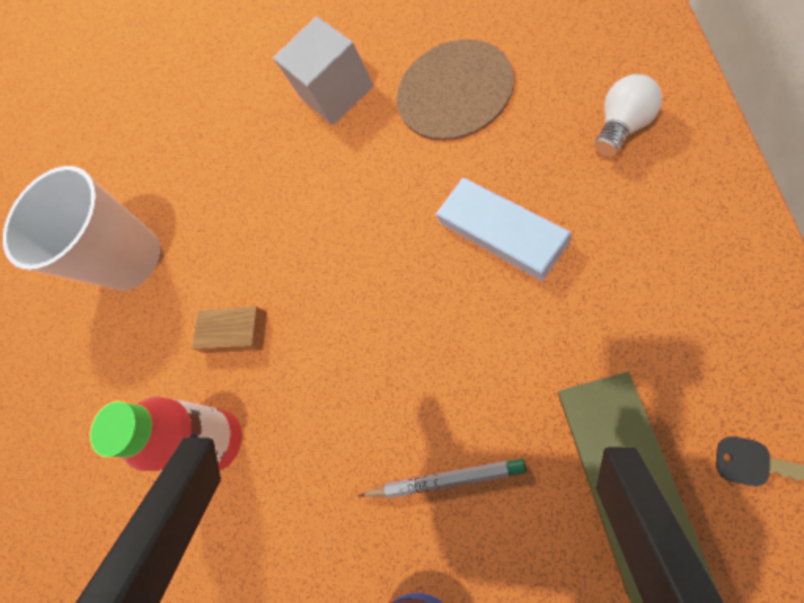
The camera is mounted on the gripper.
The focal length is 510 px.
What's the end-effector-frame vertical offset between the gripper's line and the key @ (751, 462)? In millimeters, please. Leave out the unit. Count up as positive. -85
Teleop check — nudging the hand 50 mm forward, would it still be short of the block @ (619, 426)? Yes
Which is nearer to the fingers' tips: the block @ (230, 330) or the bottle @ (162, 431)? bottle
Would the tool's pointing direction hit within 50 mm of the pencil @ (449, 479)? No
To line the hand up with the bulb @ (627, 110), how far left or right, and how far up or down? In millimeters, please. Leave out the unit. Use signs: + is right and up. (+134, +80)
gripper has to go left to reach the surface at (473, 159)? No
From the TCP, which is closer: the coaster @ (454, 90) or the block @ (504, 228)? block
